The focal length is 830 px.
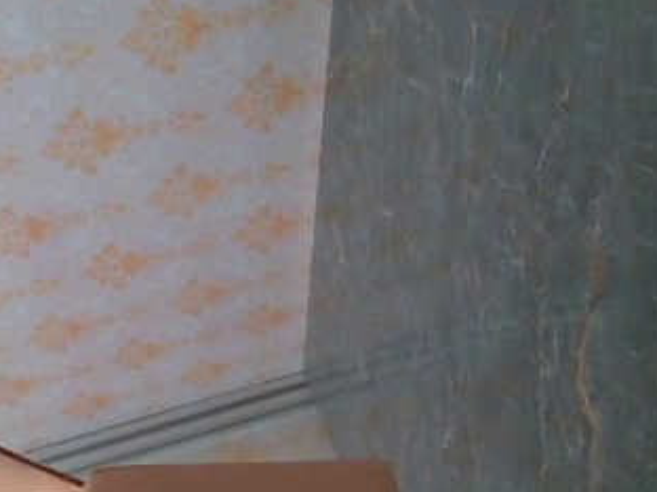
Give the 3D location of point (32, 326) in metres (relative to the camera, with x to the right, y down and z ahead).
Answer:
(-0.245, 0.067, 0.654)

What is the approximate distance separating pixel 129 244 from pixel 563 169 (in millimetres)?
383

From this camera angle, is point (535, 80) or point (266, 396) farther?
point (266, 396)

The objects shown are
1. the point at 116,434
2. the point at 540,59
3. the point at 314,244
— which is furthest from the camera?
the point at 116,434

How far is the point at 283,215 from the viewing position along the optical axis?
660 mm

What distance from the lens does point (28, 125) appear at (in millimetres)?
493

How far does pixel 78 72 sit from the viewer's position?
477 millimetres

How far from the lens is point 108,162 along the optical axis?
543mm

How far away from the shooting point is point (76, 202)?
560 millimetres

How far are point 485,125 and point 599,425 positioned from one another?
13.2cm

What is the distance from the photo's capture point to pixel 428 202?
0.441 m

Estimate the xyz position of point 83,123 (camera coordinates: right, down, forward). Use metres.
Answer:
(-0.154, -0.078, 0.508)

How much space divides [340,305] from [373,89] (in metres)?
0.223

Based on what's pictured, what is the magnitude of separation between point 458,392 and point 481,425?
25 millimetres

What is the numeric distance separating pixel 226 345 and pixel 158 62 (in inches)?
14.35

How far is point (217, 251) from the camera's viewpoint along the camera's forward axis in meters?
0.665

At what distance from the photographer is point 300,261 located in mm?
717

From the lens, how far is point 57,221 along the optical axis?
0.568 metres

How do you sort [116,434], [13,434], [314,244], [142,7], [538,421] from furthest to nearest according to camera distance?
1. [116,434]
2. [13,434]
3. [314,244]
4. [142,7]
5. [538,421]

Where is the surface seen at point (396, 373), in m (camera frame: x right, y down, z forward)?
(0.045, 0.086, 0.562)

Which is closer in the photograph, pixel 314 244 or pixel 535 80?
pixel 535 80

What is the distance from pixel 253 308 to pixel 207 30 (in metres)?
0.321

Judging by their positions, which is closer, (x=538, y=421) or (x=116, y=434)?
(x=538, y=421)
